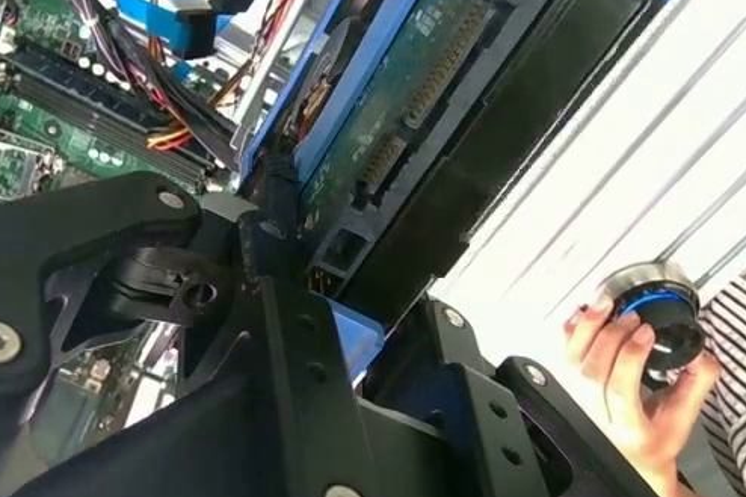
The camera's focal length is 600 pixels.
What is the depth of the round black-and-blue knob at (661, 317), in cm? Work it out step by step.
Actual size ≈ 7.7 cm
Edge pixels: (635, 263), (684, 365)
Size in the image = √((684 − 635)² + (365 − 263)²) = 113 px
Distance from the camera = focal length × actual size / size in the image = 600 × 7.7 / 113 = 40.9 cm
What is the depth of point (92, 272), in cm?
9.3
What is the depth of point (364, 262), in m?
0.114
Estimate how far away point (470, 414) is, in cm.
8.7
